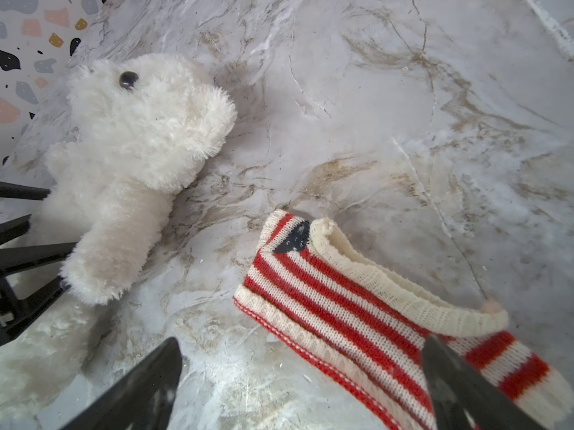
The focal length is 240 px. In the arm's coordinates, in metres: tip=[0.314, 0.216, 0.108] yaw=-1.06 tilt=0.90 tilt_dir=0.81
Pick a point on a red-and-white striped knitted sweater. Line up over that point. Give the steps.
Red-and-white striped knitted sweater: pixel (347, 313)
Where the gripper would land: (343, 332)
Offset right in the picture ≈ 0.004 m
Offset up in the picture ≈ 0.011 m
Picture right, in the arm's axes = (cos(yaw), sin(yaw)) = (cos(-1.06), sin(-1.06)) = (0.489, -0.872)
Picture up, in the arm's axes = (-sin(yaw), cos(yaw)) = (0.872, 0.489)
Move = offset right × picture right + offset up × picture up = 0.004 × (0.489, -0.872) + 0.011 × (0.872, 0.489) = (0.012, 0.002) m
New position = tip + move = (0.314, 0.216) + (0.012, 0.002) = (0.326, 0.218) m
Distance to move = √(0.012² + 0.002²) = 0.012 m
Already lined up (within 0.02 m)? 0.012 < 0.02, so yes
